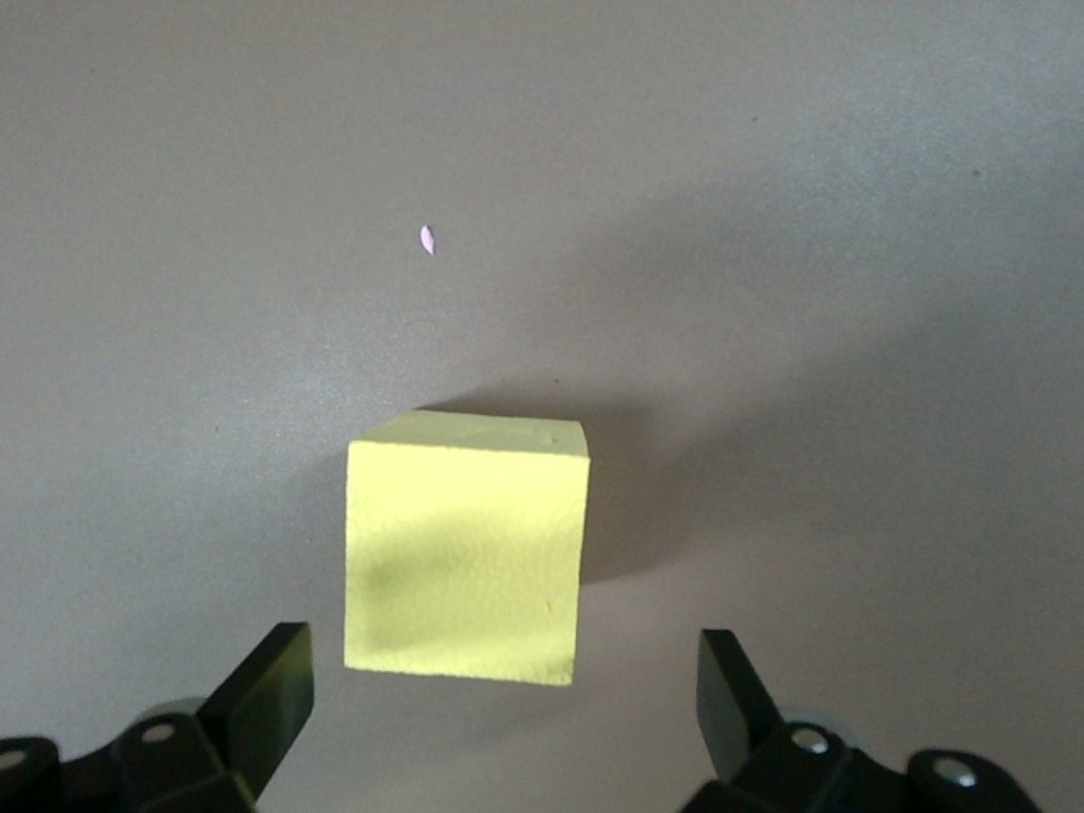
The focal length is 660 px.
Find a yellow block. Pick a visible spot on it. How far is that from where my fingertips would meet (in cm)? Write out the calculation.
Where the fingertips would meet: pixel (506, 661), depth: about 16.4 cm
Yellow block: pixel (464, 503), depth: about 16.3 cm
Ahead = object depth - fingertip depth = 16.3 - 16.4 = -0.1 cm
Right of the fingertips: about -1.0 cm
Down from the fingertips: about -4.0 cm
Total distance = sqrt(ahead^2 + right^2 + down^2) = sqrt((-0.1)^2 + (-1.0)^2 + (-4.0)^2) = 4.1 cm
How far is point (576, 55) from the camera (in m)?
0.207
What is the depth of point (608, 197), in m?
0.212
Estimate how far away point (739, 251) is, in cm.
21.2
